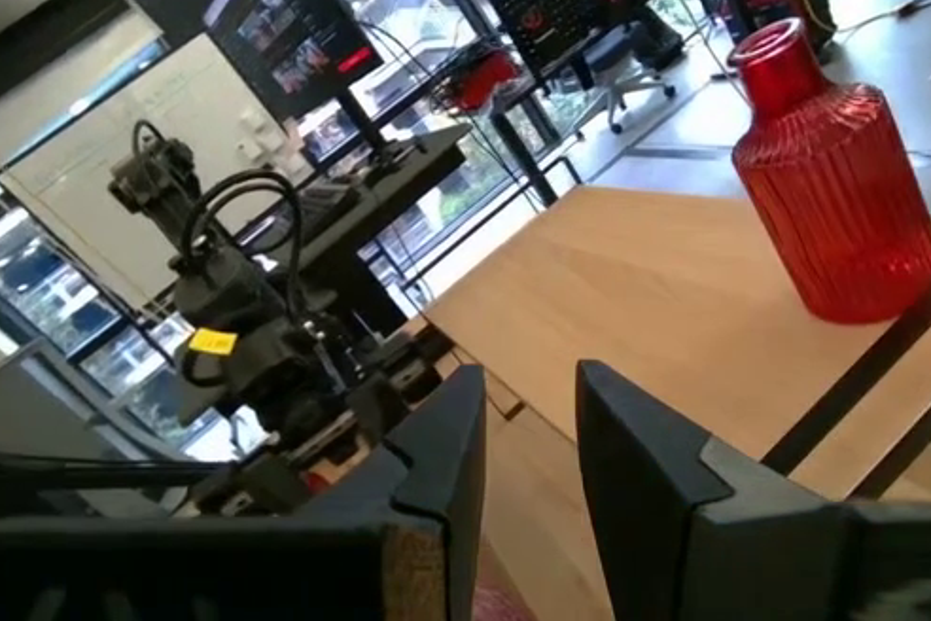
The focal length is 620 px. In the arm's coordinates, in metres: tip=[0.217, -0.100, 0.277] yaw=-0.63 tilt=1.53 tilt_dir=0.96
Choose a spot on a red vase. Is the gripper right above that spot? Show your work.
Red vase: at (820, 152)
Where the gripper would land: below the picture
Error right in the picture ≈ 0.109 m
Error up in the picture ≈ 0.139 m
Picture right, in the arm's axes = (cos(yaw), sin(yaw)) = (cos(-0.63), sin(-0.63)) = (0.808, -0.589)
Picture up, in the arm's axes = (-sin(yaw), cos(yaw)) = (0.589, 0.808)
Move = error right × picture right + error up × picture up = 0.109 × (0.808, -0.589) + 0.139 × (0.589, 0.808) = (0.170, 0.048) m
Goal = tip + move = (0.217, -0.100) + (0.170, 0.048) = (0.387, -0.052) m
Distance to move = √(0.170² + 0.048²) = 0.177 m
Lined up (within 0.02 m)? 0.177 ≥ 0.02, so no
